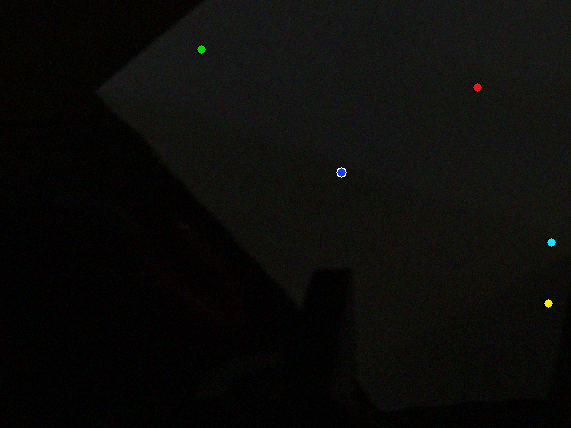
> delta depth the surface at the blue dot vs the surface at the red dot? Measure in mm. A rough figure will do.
65 mm
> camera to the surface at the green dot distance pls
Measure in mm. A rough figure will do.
385 mm
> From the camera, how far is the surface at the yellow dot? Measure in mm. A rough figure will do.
412 mm
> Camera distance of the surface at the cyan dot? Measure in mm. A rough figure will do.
383 mm
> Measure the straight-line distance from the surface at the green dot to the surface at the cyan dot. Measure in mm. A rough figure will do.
175 mm
